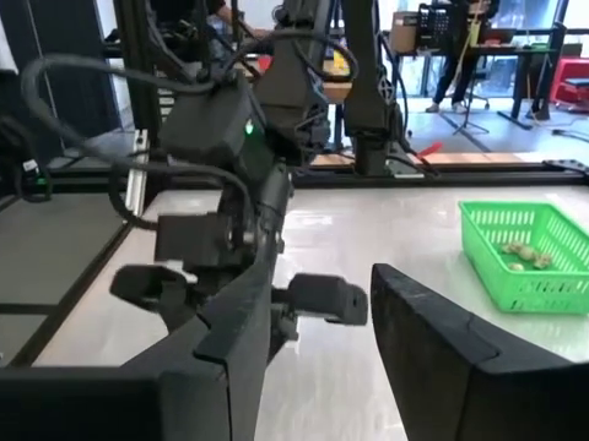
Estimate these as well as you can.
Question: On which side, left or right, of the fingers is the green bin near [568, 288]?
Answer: Right

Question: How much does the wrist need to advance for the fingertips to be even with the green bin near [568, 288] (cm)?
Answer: Roughly 22.0 cm

